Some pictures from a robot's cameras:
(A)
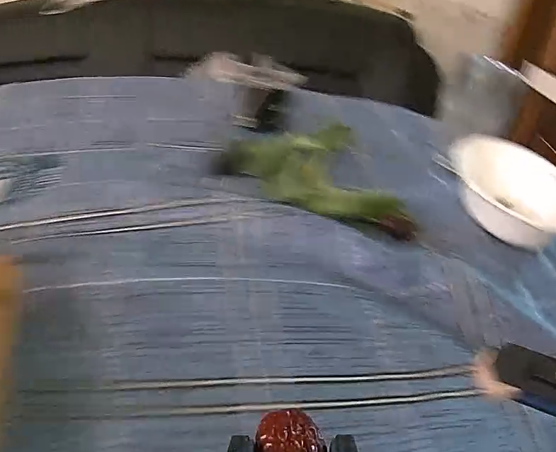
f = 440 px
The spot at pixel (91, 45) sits 116.4 cm from the camera.
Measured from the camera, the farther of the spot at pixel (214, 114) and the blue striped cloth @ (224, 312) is the spot at pixel (214, 114).
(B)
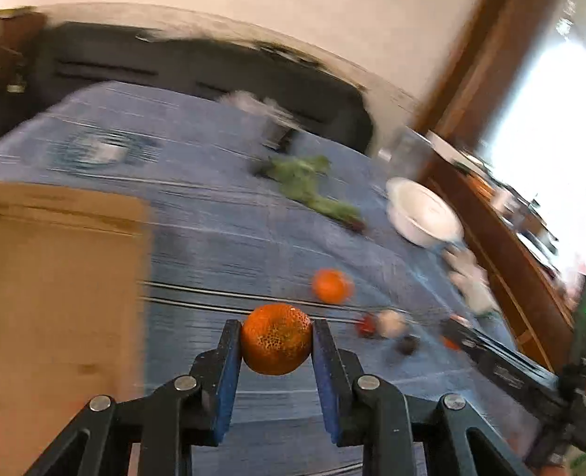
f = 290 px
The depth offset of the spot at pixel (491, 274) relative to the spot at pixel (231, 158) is 27.7 cm.
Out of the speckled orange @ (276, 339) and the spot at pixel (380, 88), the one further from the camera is the spot at pixel (380, 88).
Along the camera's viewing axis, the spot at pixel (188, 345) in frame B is 19.0 cm out.
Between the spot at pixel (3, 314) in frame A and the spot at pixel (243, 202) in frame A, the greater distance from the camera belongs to the spot at pixel (243, 202) in frame A.
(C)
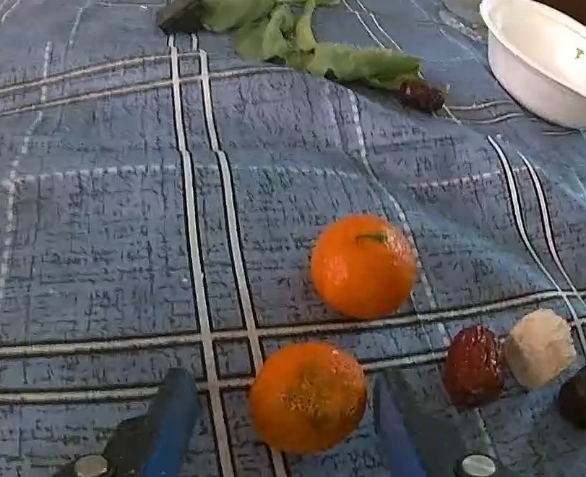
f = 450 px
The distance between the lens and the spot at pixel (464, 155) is 20.7 cm.
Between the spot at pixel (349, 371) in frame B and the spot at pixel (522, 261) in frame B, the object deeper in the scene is the spot at pixel (522, 261) in frame B.
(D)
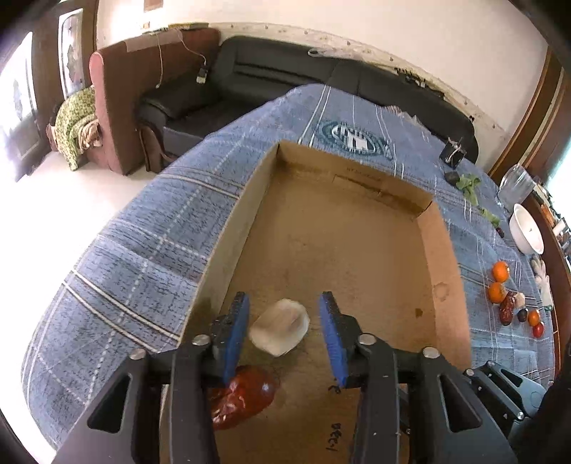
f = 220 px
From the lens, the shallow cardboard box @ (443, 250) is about 19.2 cm away.
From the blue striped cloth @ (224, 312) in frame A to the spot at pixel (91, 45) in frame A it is 122.2 cm.
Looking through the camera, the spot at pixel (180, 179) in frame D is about 20.4 cm away.
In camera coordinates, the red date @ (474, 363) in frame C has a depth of 13.1 cm.
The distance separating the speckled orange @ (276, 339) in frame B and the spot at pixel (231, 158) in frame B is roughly 37.0 cm.
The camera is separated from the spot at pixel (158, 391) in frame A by 20.3 cm.
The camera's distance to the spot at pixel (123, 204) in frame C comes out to 15.9 cm.
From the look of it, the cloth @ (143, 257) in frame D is 14.6 cm from the camera.
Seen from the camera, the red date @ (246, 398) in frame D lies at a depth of 9.1 cm.
